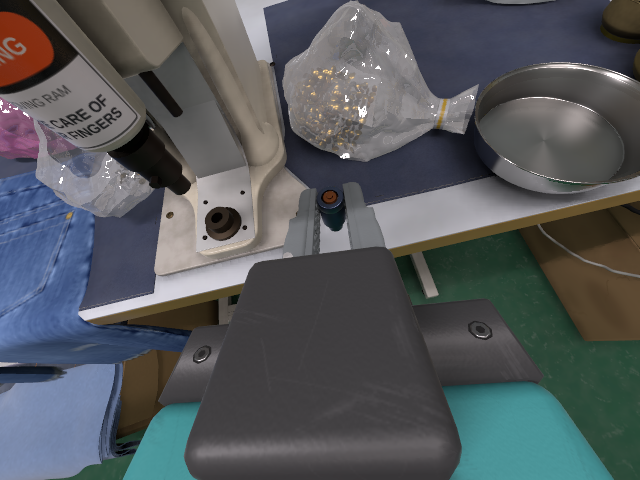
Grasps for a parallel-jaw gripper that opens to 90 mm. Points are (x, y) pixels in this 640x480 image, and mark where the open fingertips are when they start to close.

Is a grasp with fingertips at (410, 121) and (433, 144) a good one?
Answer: No

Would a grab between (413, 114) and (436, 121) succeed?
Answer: No

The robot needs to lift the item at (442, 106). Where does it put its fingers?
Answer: [[422, 125], [452, 126]]

